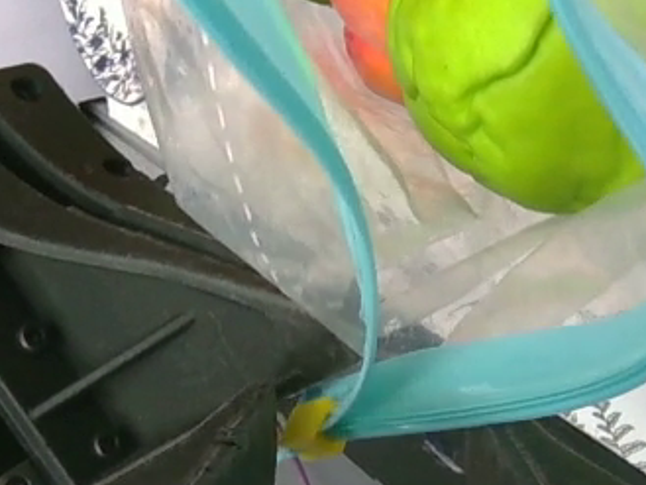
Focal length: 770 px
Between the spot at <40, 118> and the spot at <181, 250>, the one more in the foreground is the spot at <181, 250>.
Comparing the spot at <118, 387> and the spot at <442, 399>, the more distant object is the spot at <118, 387>.
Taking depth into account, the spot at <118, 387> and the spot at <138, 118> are 46.4 cm apart.
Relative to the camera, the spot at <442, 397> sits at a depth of 12.4 cm.
